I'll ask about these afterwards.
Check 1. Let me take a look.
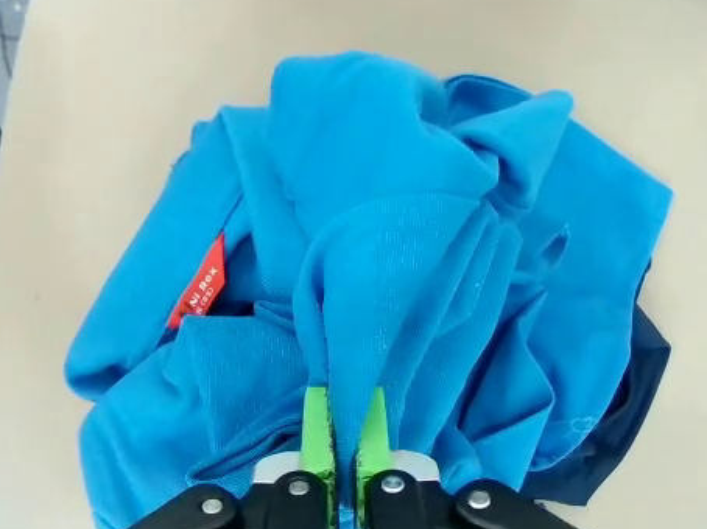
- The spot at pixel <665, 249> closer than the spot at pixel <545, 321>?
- No
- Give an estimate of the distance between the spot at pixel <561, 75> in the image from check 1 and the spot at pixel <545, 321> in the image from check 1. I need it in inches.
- Around 6.7in.
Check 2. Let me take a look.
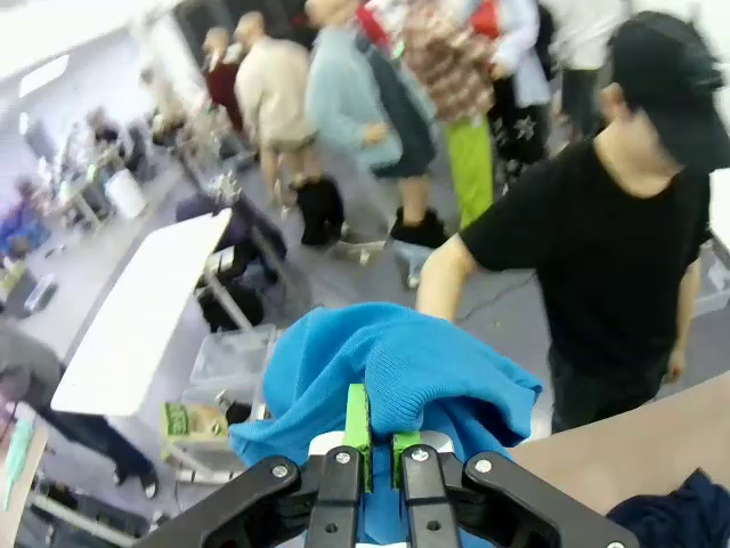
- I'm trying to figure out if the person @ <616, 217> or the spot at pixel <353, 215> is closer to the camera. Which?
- Closer: the person @ <616, 217>
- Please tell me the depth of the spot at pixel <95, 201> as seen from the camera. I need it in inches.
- That's 215.0in.
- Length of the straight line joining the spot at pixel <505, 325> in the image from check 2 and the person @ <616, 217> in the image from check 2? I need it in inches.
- Just about 60.4in.
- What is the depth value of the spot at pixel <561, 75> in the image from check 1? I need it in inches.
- About 13.5in.
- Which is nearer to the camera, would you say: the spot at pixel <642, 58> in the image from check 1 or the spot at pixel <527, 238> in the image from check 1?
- The closer one is the spot at pixel <527, 238> in the image from check 1.
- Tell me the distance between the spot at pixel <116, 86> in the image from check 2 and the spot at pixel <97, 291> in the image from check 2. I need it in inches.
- Best guess: 168.5in.
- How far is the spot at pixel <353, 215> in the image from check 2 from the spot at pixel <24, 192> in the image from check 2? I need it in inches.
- Best guess: 224.2in.
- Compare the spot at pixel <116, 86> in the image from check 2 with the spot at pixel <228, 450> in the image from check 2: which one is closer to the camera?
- The spot at pixel <228, 450> in the image from check 2 is nearer.
